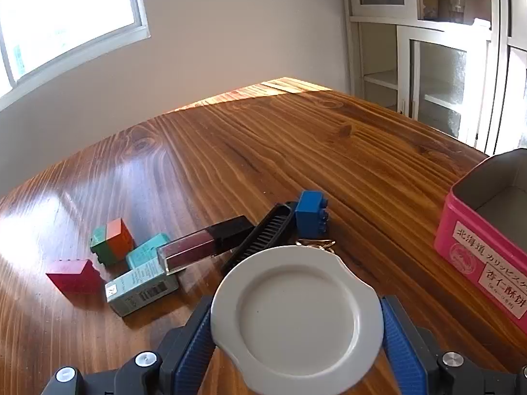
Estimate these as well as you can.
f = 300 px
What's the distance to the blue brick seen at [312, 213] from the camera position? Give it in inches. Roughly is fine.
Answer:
It's 10 in away.
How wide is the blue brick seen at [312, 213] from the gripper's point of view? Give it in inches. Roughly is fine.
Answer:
It measures about 1 in.
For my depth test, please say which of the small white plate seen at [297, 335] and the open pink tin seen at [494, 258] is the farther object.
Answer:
The open pink tin is the farther one.
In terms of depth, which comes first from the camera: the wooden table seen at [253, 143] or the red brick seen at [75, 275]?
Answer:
The red brick sits closer.
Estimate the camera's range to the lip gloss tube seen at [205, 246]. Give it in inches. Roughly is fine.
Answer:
The lip gloss tube seen at [205, 246] sits about 9 in away.
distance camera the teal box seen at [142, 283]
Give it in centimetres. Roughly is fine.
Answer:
Depth: 22 cm.
